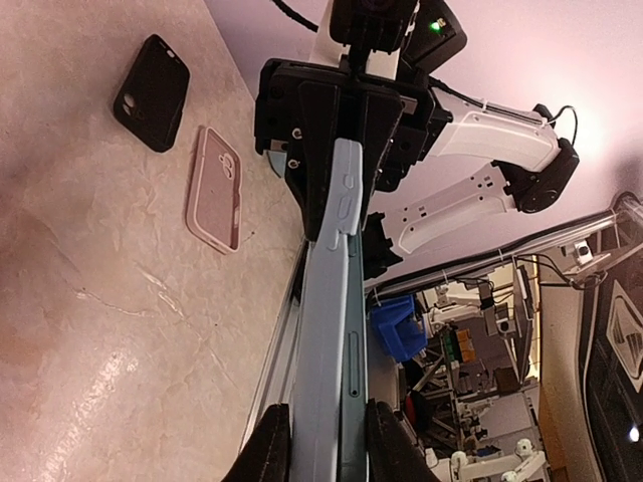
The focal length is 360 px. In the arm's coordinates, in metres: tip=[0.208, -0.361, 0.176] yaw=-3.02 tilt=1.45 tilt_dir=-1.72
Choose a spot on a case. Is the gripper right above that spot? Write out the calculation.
Case: pixel (324, 321)
Going straight down, the gripper lands at: (57, 426)
Gap right in the picture ≈ -0.019 m (as if seen from straight overhead; perspective puts the point's pixel right of the landing spot)
Gap up in the picture ≈ 0.021 m
Picture right, in the arm's axes = (cos(yaw), sin(yaw)) = (cos(-3.02), sin(-3.02)) = (-0.993, -0.121)
Picture up, in the arm's axes = (-sin(yaw), cos(yaw)) = (0.121, -0.993)
Move = gap right * picture right + gap up * picture up = -0.019 * (-0.993, -0.121) + 0.021 * (0.121, -0.993) = (0.021, -0.019) m
Goal = tip + move = (0.208, -0.361) + (0.021, -0.019) = (0.229, -0.380) m
Length of the move = sqrt(0.021^2 + (-0.019)^2) = 0.028 m
Lined up (within 0.02 m)? 0.028 >= 0.02, so no
